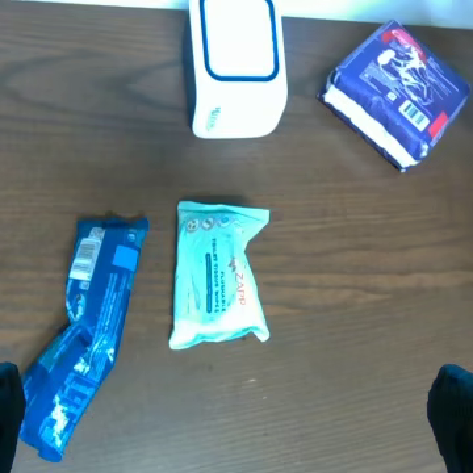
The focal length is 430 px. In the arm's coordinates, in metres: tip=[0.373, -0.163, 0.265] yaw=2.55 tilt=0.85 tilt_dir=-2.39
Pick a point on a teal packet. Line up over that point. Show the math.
Teal packet: at (218, 314)
Spot straight below the gripper: (134, 397)
Offset right in the image ≈ 0.058 m
Offset up in the image ≈ 0.063 m
Image right, in the arm's axes = (cos(yaw), sin(yaw)) = (cos(2.55), sin(2.55)) = (-0.830, 0.558)
Image up, in the arm's axes = (-sin(yaw), cos(yaw)) = (-0.558, -0.830)
Move = offset right × image right + offset up × image up = 0.058 × (-0.830, 0.558) + 0.063 × (-0.558, -0.830) = (-0.083, -0.020) m
Goal = tip + move = (0.373, -0.163) + (-0.083, -0.020) = (0.290, -0.183) m
Length of the move = √((-0.083)² + (-0.020)²) = 0.085 m
Lined up to begin with (within 0.02 m)? 0.085 ≥ 0.02, so no
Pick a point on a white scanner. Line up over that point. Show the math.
White scanner: at (237, 25)
Spot straight below the gripper: (134, 397)
Offset right in the image ≈ 0.058 m
Offset up in the image ≈ 0.316 m
Image right, in the arm's axes = (cos(yaw), sin(yaw)) = (cos(2.55), sin(2.55)) = (-0.830, 0.558)
Image up, in the arm's axes = (-sin(yaw), cos(yaw)) = (-0.558, -0.830)
Move = offset right × image right + offset up × image up = 0.058 × (-0.830, 0.558) + 0.316 × (-0.558, -0.830) = (-0.224, -0.230) m
Goal = tip + move = (0.373, -0.163) + (-0.224, -0.230) = (0.149, -0.393) m
Length of the move = √((-0.224)² + (-0.230)²) = 0.321 m
Lined up to begin with (within 0.02 m)? 0.321 ≥ 0.02, so no
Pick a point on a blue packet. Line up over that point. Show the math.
Blue packet: at (394, 92)
Spot straight below the gripper: (134, 397)
Offset right in the image ≈ 0.236 m
Offset up in the image ≈ 0.298 m
Image right, in the arm's axes = (cos(yaw), sin(yaw)) = (cos(2.55), sin(2.55)) = (-0.830, 0.558)
Image up, in the arm's axes = (-sin(yaw), cos(yaw)) = (-0.558, -0.830)
Move = offset right × image right + offset up × image up = 0.236 × (-0.830, 0.558) + 0.298 × (-0.558, -0.830) = (-0.362, -0.116) m
Goal = tip + move = (0.373, -0.163) + (-0.362, -0.116) = (0.011, -0.279) m
Length of the move = √((-0.362)² + (-0.116)²) = 0.380 m
Lined up to begin with (within 0.02 m)? 0.380 ≥ 0.02, so no
